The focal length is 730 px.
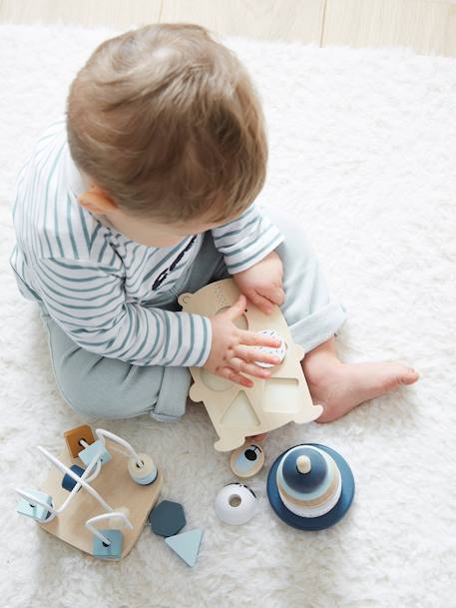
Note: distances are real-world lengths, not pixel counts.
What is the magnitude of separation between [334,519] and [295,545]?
6 cm

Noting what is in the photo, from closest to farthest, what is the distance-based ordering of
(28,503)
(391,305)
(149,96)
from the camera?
(149,96) < (28,503) < (391,305)

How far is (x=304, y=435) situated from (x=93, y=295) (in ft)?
1.15

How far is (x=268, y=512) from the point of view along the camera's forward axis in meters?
0.91

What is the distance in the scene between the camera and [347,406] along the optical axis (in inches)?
37.1

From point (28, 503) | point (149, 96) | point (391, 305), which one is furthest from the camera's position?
point (391, 305)

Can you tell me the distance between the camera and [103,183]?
2.01 ft

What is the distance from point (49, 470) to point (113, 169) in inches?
19.4

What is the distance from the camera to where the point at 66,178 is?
2.33ft

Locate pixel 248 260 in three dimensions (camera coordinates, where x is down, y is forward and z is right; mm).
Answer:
(-55, 917, 26)

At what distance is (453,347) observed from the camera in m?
0.99

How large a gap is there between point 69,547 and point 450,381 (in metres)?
0.54

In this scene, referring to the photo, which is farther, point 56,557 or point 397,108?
point 397,108

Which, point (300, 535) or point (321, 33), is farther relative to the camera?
point (321, 33)

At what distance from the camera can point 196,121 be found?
22.2 inches

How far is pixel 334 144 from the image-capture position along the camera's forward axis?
1.11m

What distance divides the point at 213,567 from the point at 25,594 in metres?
0.23

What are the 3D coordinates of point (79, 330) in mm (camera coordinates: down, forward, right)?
(30, 820, -167)

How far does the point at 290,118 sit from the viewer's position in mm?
1127

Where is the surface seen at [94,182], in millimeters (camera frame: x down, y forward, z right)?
(-105, 628, -115)

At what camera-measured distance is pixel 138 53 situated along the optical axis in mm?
579

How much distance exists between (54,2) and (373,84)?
0.55 m

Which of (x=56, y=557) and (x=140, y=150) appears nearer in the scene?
(x=140, y=150)
